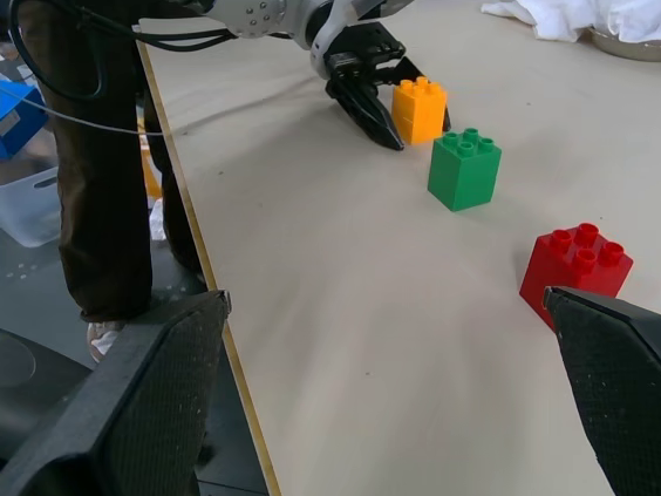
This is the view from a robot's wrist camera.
<question>Which side should I shove the red cube at (577, 258) from, left or right, so it slides out of the frame across the closer side edge?
[A] left [B] right</question>
<answer>A</answer>
<question>If a level laser beam moves upward across the image from its bottom, which of the red cube at (577, 258) or the green cube at (464, 167) does it cross first?
[A] the red cube [B] the green cube</question>
<answer>A</answer>
<question>Measuring each object's horizontal distance from the right edge of the image, which is farther, the red cube at (577, 258) or the green cube at (464, 167)?
[A] the red cube [B] the green cube</question>
<answer>B</answer>
